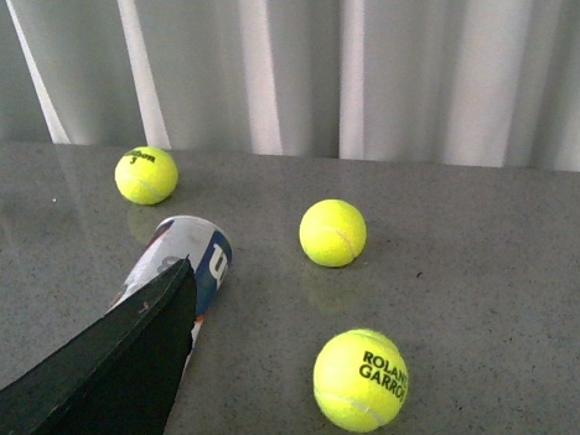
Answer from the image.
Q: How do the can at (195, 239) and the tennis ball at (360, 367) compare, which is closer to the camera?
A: tennis ball
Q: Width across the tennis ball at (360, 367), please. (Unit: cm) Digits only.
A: 6.6
